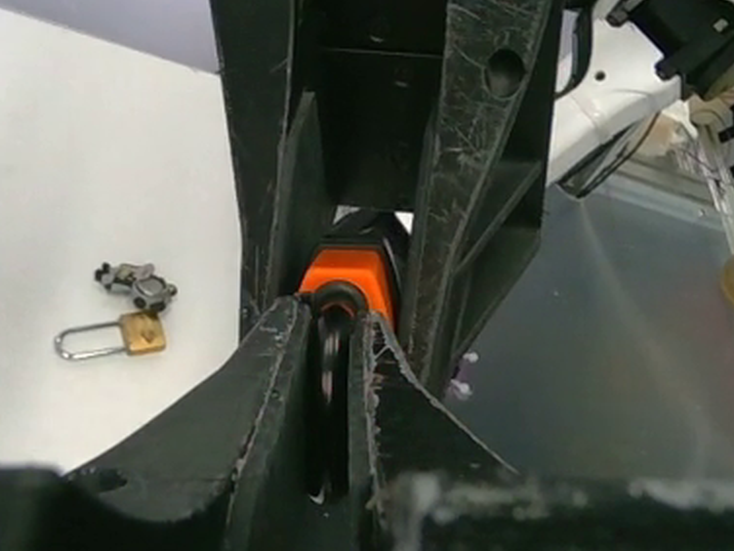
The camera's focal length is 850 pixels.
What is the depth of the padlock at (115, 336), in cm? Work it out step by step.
Physical span ≈ 7.5 cm
Endpoints: (54, 345), (163, 330)
Span in pixels = √((163 - 54)² + (345 - 330)²) = 110 px
Depth = focal length · physical span / span in pixels = 850 · 7.5 / 110 = 58.0 cm
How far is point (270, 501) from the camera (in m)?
0.079
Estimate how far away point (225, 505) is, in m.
0.064
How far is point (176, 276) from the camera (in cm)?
65.6
